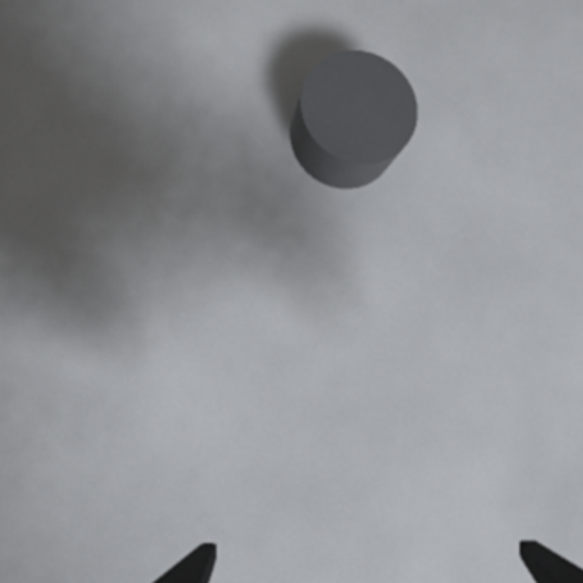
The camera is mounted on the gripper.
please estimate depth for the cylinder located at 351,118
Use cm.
21 cm

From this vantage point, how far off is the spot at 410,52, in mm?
248 mm

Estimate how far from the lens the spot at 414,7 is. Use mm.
251 mm

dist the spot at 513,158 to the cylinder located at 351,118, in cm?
7 cm

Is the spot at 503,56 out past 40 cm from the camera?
no

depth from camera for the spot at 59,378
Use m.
0.21 m

